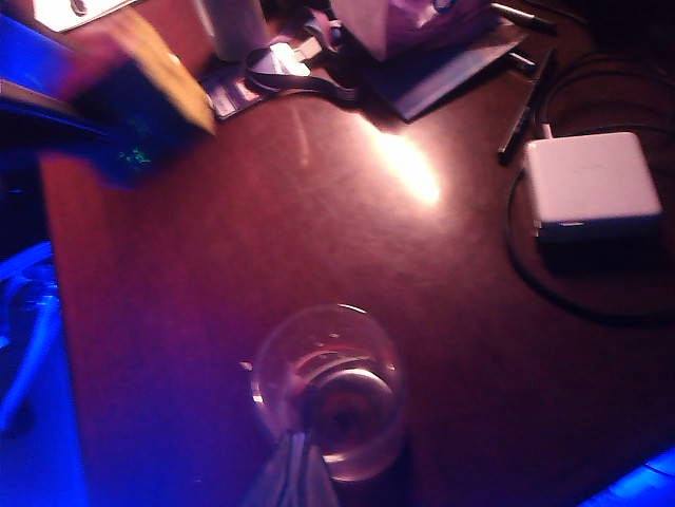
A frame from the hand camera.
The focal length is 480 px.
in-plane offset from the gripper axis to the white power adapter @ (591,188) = 17.9 cm right, 5.8 cm down.
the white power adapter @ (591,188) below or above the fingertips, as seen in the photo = Above.
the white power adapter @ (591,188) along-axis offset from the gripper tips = 25.5 cm.
